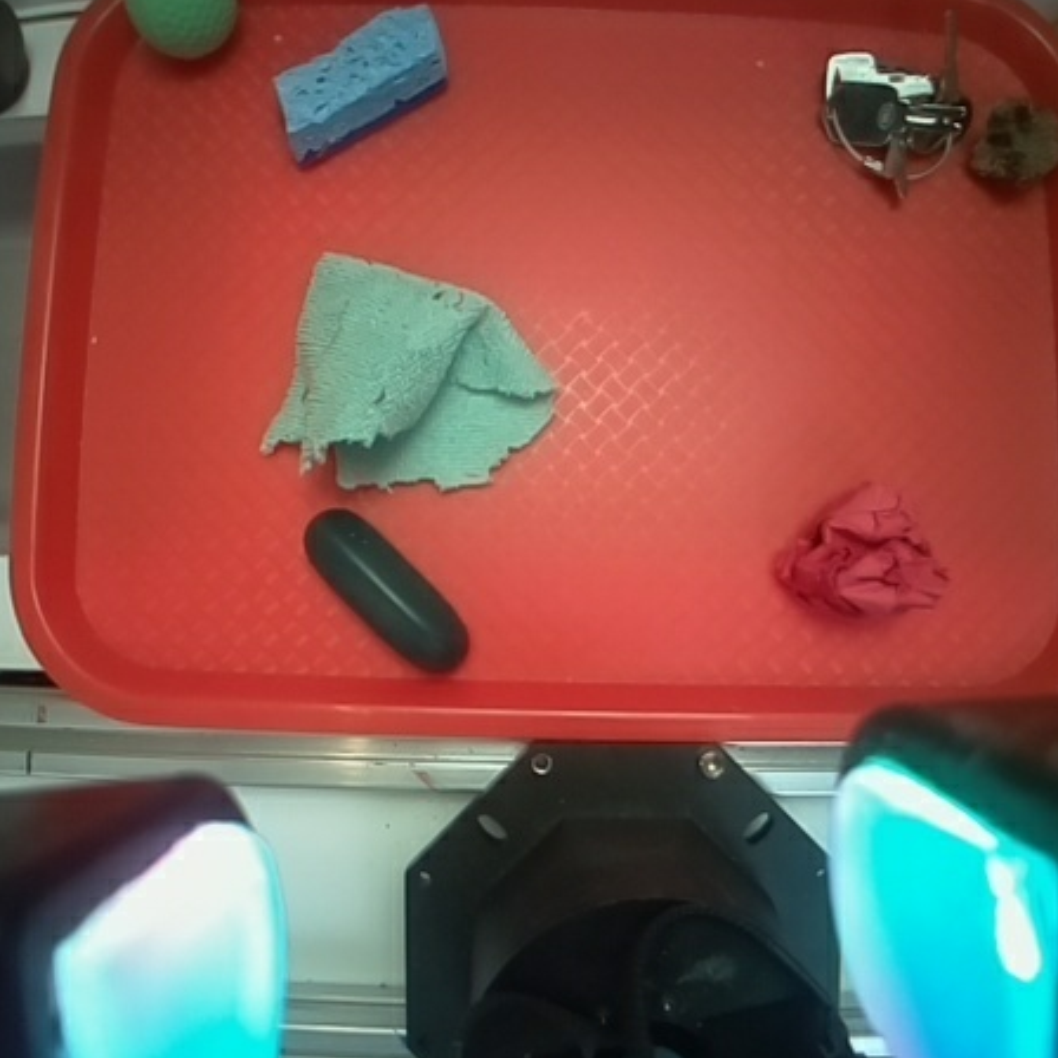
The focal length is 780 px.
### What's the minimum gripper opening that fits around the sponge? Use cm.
The sponge is approximately 3.0 cm in width.

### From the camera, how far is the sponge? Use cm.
The camera depth at the sponge is 27.8 cm.

